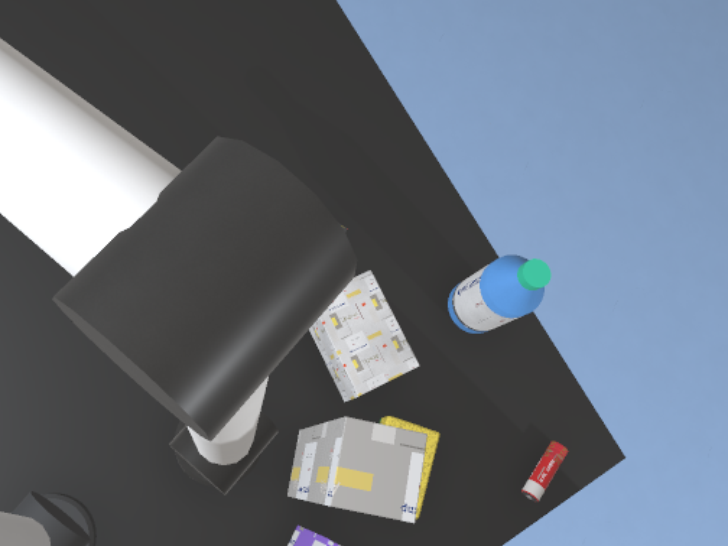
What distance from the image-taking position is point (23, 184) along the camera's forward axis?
25.2cm

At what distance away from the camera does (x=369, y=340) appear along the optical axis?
0.812 meters

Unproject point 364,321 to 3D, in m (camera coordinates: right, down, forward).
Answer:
(0.000, 0.052, 0.816)

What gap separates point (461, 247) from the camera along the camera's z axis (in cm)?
94.2

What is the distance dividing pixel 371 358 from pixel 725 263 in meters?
1.307

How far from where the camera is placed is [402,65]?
5.714 feet

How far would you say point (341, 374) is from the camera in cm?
82.0

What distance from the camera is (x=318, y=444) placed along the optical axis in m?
0.707

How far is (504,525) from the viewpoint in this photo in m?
0.868

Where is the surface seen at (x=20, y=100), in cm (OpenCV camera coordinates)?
(-12.4, -6.2, 26.2)

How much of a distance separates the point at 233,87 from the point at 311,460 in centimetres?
46.9

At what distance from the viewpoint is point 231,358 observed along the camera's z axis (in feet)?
0.745

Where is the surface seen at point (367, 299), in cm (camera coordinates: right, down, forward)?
(0.3, 2.9, 82.3)

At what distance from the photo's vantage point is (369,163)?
3.085ft
